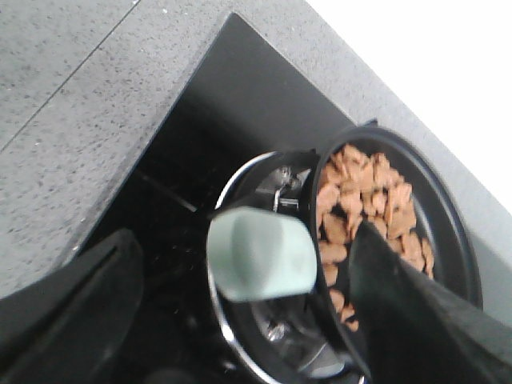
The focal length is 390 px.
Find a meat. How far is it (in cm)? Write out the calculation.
Location: (333, 252)
Edge pixels: (332, 243), (334, 262)
Apparent size = √((334 − 332)² + (262 − 243)²) = 19 px
True size ≈ 1.1 cm
Distance from the camera = focal length × true size / apparent size = 390 × 1.1 / 19 = 22.6 cm
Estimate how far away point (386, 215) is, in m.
0.268
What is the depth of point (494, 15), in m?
0.380
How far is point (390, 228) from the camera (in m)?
0.268
